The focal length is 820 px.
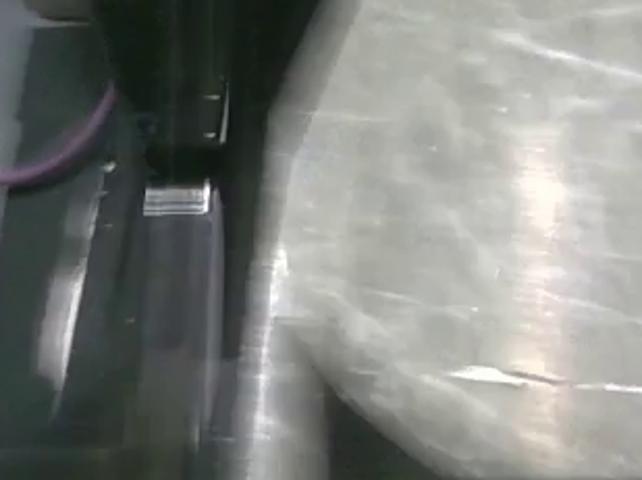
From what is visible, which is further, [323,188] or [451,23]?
[451,23]

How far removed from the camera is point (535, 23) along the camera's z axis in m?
0.475

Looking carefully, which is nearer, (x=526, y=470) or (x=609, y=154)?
(x=526, y=470)

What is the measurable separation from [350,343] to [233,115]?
32.4cm

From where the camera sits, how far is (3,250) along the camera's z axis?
449 millimetres

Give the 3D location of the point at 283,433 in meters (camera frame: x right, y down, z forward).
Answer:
(-0.019, 0.096, 0.404)

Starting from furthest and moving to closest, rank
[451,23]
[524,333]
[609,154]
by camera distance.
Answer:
1. [451,23]
2. [609,154]
3. [524,333]

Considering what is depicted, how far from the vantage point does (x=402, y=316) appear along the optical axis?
42.0cm

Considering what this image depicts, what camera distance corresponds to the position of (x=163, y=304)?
4.50 inches

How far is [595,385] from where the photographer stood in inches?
15.74

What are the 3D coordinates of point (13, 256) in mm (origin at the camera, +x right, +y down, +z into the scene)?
(-173, 9, 447)

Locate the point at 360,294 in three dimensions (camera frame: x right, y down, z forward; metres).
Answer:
(0.020, 0.028, 0.427)

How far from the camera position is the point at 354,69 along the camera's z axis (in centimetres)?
47.6

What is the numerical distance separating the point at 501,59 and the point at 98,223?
24.4 cm

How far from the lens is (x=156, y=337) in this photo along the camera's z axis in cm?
11.4

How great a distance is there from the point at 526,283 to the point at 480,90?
114 millimetres

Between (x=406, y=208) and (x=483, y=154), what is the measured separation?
5.1cm

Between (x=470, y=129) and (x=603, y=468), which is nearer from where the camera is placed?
(x=603, y=468)

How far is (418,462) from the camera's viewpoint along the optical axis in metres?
0.089

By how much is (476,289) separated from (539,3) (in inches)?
6.97

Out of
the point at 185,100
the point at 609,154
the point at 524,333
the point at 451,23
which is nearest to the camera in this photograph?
the point at 185,100

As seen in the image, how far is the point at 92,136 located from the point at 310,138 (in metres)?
0.128

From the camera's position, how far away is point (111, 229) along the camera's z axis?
1.469 feet
